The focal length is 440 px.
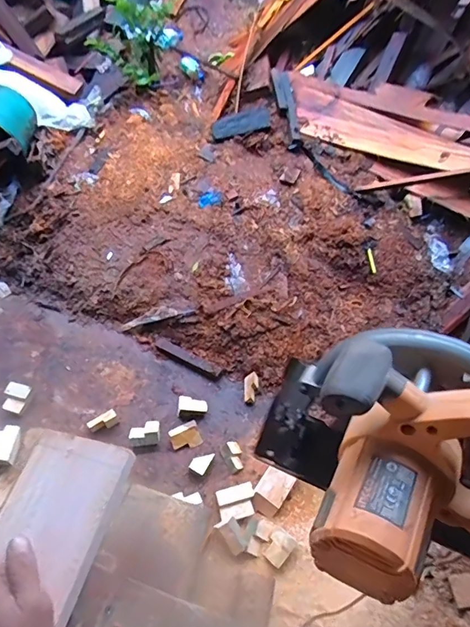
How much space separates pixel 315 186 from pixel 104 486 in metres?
1.573

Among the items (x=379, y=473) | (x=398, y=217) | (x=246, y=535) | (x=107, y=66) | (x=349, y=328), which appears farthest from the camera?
(x=107, y=66)

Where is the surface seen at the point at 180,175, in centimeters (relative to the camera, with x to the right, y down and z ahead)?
(-22.0, -56.5, 188.9)

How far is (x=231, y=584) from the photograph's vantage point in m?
0.471

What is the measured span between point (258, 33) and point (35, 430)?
90.07 inches

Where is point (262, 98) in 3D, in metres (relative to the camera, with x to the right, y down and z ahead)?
(0.136, -1.008, 2.155)

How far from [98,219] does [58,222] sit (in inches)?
6.51

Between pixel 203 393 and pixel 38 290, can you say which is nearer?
pixel 203 393

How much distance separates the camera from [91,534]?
0.387 m

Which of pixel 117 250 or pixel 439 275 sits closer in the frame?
pixel 439 275

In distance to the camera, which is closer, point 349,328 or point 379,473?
point 379,473

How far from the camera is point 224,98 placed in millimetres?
2275

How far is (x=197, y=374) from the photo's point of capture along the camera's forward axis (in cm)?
156.6

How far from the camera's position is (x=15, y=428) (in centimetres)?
139.6

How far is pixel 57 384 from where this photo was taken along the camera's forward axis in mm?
1573

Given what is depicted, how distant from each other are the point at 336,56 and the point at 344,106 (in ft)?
1.384

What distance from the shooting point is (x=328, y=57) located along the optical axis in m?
2.295

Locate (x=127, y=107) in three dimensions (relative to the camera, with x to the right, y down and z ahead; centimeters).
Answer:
(-53.5, -103.0, 234.1)

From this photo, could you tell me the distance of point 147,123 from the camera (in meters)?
2.197

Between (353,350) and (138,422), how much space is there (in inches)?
46.58

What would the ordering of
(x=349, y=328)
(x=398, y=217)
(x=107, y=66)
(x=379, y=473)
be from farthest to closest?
1. (x=107, y=66)
2. (x=398, y=217)
3. (x=349, y=328)
4. (x=379, y=473)

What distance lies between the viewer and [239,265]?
1656mm

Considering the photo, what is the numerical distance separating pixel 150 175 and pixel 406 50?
4.467 ft
